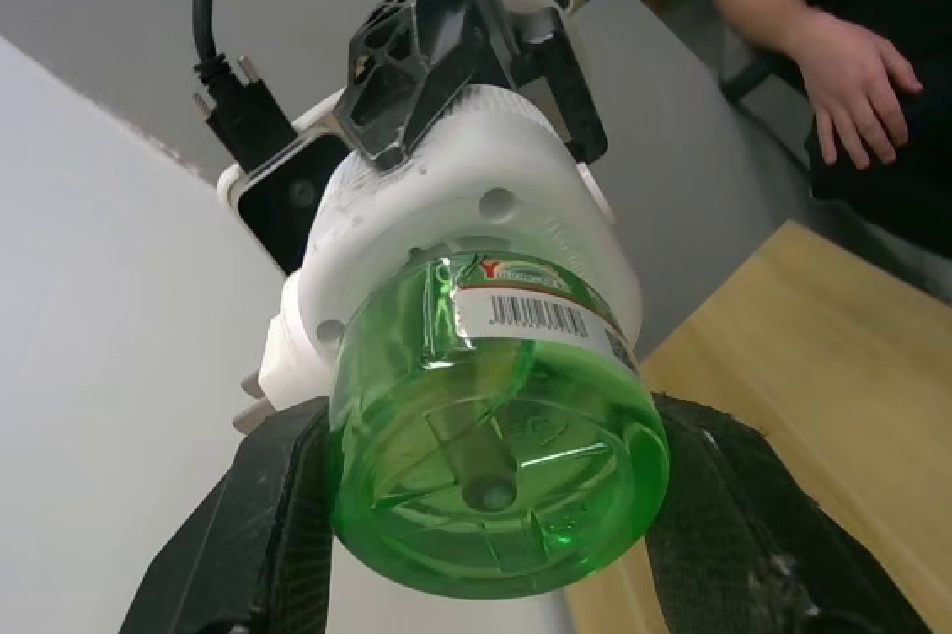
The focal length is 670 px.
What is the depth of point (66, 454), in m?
0.320
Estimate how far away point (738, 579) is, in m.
0.067
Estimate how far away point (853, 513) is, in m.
0.346
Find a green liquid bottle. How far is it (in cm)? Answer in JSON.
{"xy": [499, 456], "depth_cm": 8.0}
